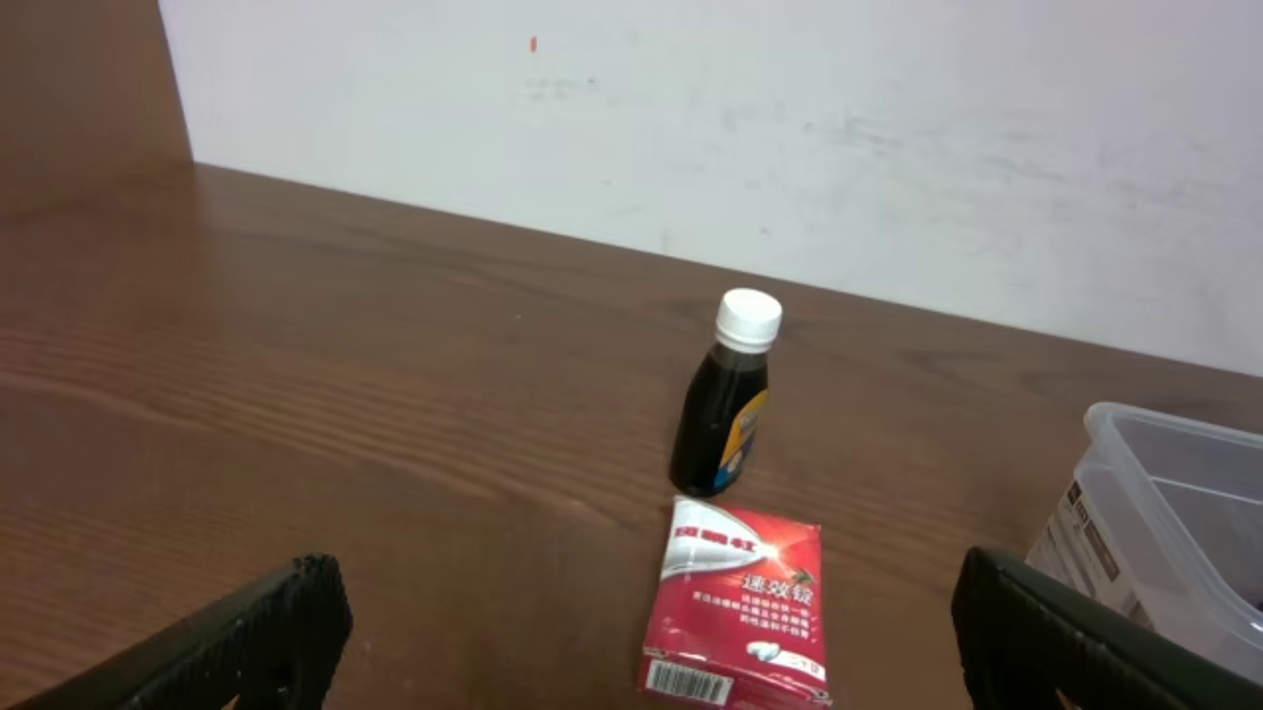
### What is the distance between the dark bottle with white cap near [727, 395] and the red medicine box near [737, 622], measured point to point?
11 cm

